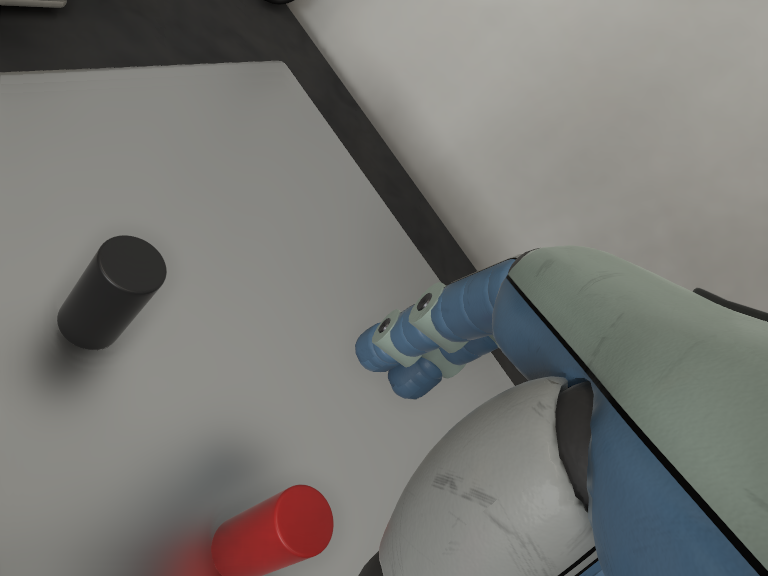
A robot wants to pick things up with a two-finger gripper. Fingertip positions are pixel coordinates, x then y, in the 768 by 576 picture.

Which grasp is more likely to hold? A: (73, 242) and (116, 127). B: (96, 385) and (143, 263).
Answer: B

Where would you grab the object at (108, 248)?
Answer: [[33, 271], [159, 347]]

